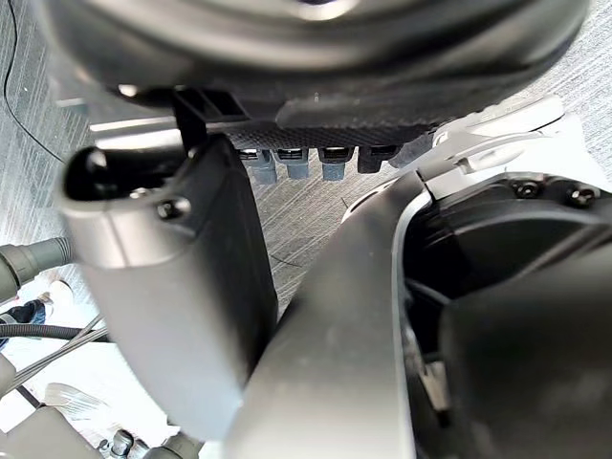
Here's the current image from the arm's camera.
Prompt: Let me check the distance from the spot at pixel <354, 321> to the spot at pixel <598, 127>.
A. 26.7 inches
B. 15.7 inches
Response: A

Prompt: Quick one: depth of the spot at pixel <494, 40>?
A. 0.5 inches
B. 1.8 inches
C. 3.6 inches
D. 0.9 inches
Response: B

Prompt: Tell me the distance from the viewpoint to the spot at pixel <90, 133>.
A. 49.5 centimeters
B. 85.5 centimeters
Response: B

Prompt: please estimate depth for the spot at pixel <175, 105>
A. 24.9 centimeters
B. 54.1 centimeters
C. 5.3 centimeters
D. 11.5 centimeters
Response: C

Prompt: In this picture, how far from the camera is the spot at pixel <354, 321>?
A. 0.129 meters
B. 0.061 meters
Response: B

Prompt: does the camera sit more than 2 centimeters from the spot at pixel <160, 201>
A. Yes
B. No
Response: A

